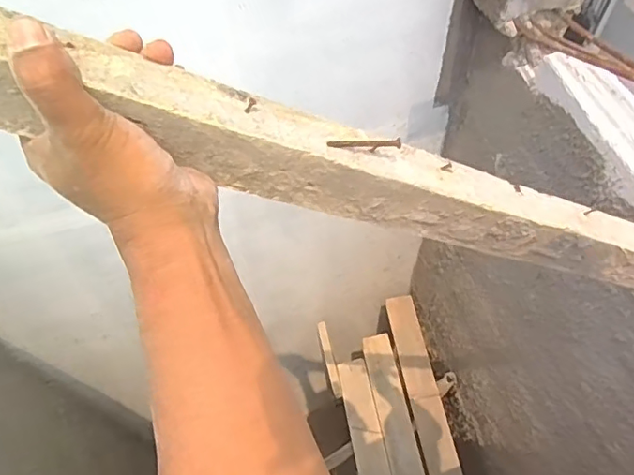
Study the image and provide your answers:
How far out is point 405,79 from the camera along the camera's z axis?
1237 millimetres

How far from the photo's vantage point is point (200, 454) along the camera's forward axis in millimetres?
254

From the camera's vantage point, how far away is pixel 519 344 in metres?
1.452

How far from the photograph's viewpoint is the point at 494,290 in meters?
1.472

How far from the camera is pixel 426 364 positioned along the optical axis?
198.9cm

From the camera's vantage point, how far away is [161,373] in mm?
270

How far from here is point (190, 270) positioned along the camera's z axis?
29.1cm

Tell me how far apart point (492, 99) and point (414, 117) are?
20.5cm

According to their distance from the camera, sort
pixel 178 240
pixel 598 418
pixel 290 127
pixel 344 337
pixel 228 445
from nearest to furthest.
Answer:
pixel 228 445
pixel 178 240
pixel 290 127
pixel 598 418
pixel 344 337

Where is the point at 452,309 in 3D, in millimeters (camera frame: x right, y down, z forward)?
(457, 242, 1851)

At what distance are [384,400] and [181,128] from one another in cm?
177.1

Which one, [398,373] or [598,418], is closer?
[598,418]

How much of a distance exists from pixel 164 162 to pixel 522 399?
1.483 m

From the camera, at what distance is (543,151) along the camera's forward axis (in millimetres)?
1085

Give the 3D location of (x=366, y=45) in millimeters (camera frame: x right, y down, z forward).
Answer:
(101, -387, 1123)

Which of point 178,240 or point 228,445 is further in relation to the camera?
point 178,240

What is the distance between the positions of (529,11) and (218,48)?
56.9cm

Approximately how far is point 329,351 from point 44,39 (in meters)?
1.863

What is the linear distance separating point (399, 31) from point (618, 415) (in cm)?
89.8

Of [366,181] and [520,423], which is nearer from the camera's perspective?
[366,181]

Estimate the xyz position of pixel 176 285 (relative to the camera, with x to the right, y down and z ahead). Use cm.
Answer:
(-7.1, 2.4, 28.7)

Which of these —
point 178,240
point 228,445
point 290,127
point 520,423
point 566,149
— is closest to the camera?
point 228,445

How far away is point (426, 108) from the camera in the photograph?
1.338 meters
